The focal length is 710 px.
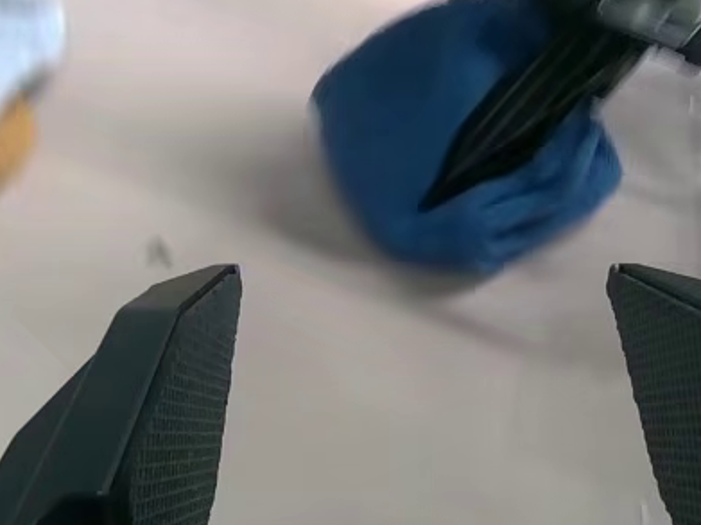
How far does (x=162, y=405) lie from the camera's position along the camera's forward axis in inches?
2.71

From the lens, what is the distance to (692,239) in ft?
0.773

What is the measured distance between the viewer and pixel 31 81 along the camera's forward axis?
0.249m

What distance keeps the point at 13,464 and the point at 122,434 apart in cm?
1.0

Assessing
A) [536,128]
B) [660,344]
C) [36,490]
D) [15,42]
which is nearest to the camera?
[36,490]

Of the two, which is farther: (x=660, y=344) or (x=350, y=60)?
(x=350, y=60)

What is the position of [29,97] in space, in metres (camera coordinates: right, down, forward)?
(-0.111, -0.057, 0.243)

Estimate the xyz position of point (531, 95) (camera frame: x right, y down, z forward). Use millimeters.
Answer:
(51, -47, 197)

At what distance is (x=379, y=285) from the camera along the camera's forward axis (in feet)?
0.649

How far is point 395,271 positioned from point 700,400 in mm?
128

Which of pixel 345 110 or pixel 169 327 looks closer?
pixel 169 327

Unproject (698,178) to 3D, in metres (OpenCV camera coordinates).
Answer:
(0.132, -0.032, 0.265)

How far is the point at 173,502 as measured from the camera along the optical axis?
71 millimetres

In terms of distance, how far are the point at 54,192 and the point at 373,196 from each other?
95mm

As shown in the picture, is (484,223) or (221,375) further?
(484,223)

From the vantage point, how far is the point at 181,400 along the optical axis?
7.5cm

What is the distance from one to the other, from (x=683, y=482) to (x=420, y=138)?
135 millimetres

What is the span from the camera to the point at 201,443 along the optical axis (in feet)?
0.267

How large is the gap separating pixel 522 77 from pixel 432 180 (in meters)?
0.038

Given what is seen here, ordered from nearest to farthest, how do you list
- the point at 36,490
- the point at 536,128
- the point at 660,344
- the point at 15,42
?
the point at 36,490
the point at 660,344
the point at 536,128
the point at 15,42

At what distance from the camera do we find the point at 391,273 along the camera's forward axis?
20.3cm

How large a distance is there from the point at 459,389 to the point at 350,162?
0.074m

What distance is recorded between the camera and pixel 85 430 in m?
0.065
